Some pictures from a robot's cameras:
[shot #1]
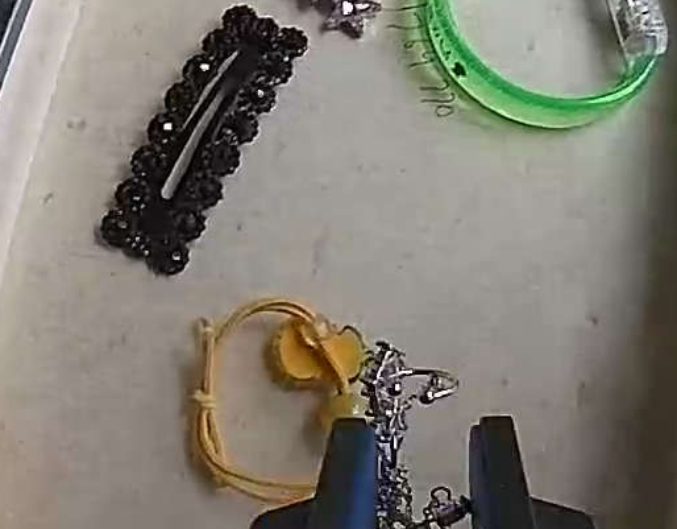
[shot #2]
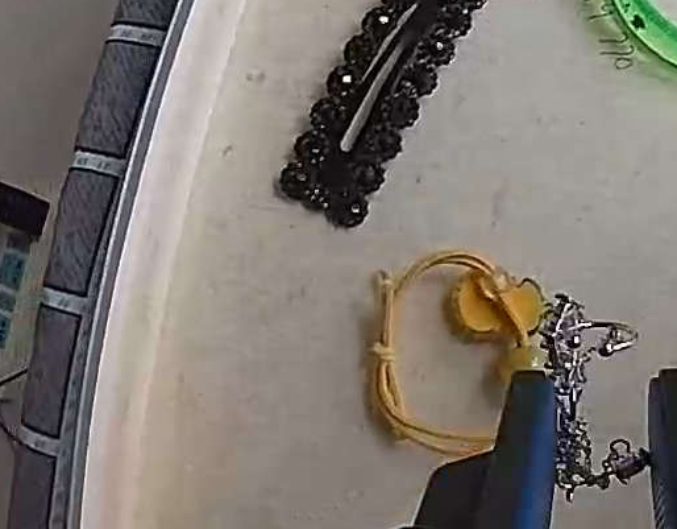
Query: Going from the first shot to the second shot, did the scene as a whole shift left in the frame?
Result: no
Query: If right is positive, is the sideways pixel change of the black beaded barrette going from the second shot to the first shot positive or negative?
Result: negative
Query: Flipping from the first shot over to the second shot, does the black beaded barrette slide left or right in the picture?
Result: right
